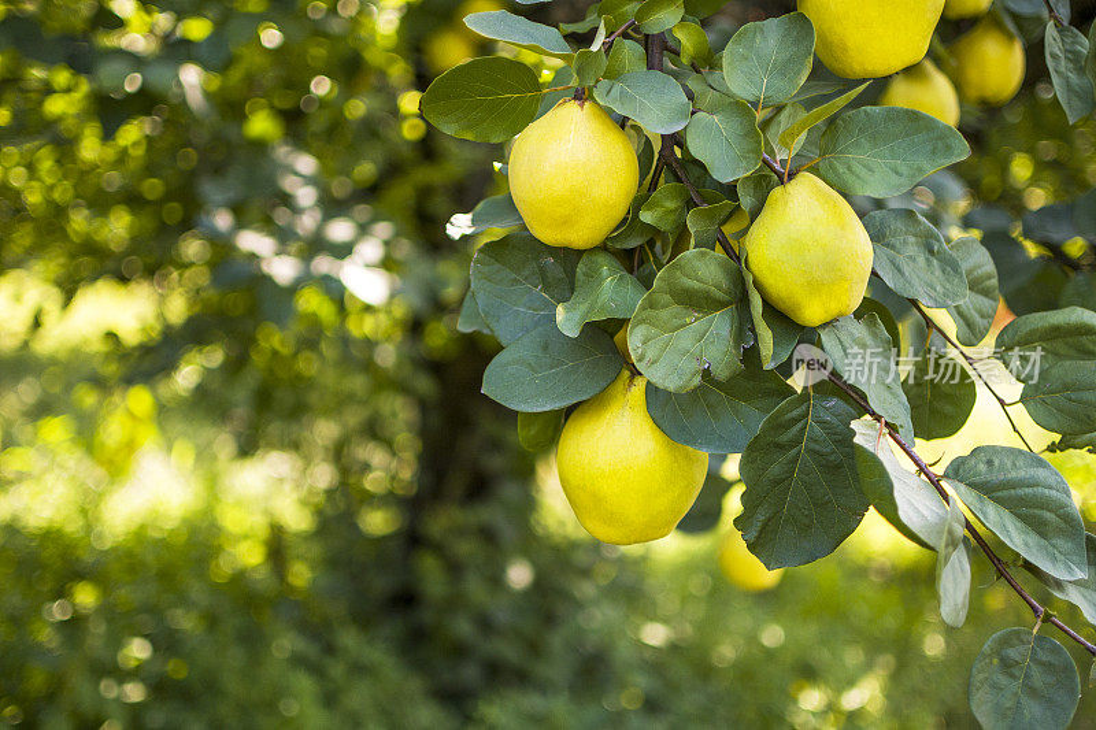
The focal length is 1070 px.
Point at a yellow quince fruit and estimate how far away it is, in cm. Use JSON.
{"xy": [626, 467], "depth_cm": 57.1}
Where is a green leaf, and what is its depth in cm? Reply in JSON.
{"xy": [800, 482], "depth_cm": 54.5}
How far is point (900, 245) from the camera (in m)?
0.58
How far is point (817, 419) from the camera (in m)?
0.55
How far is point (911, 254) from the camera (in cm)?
58.1
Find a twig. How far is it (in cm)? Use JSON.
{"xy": [973, 369], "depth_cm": 64.9}
